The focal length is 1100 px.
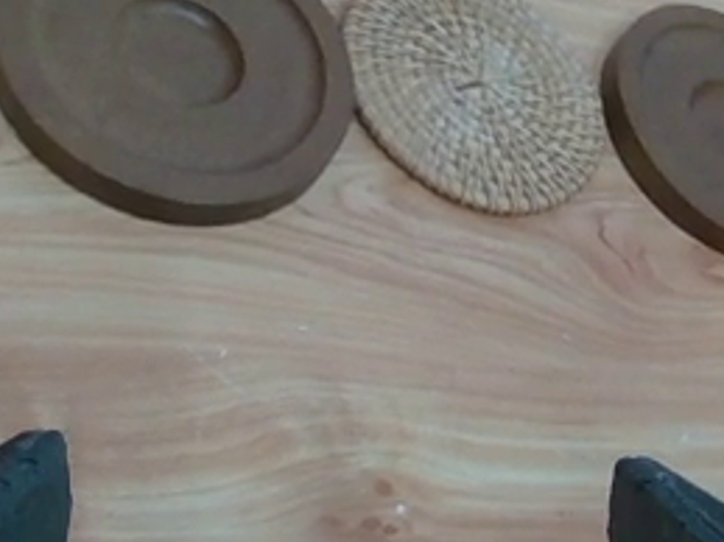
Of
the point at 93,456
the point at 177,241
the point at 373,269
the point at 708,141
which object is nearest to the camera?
the point at 93,456

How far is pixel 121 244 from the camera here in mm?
296

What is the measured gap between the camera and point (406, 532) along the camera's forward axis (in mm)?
288

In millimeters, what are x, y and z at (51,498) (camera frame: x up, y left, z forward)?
(-30, 40, 139)

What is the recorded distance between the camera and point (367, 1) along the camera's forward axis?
1.205 feet

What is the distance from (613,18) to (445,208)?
13.3 cm

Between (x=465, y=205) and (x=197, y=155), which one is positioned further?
(x=465, y=205)

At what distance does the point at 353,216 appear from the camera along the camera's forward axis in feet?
1.089

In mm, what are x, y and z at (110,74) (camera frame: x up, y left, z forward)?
(55, 71, 310)

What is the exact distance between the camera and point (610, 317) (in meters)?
0.354

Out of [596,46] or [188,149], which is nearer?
[188,149]

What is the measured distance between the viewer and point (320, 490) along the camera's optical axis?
28.4 centimetres

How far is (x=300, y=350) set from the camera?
0.302m

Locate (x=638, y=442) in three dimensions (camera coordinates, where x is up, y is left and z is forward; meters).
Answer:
(-0.053, -0.085, 0.333)

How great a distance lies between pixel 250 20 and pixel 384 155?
58mm

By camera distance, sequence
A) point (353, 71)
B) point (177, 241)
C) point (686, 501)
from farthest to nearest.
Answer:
point (353, 71) → point (177, 241) → point (686, 501)

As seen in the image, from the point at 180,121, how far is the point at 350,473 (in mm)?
110

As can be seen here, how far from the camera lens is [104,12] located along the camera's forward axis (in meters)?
0.319

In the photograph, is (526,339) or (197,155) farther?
(526,339)

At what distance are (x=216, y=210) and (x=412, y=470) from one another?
0.090m

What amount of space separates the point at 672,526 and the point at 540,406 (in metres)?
0.207

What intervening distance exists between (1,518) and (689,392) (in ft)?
0.902

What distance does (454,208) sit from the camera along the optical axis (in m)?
0.349
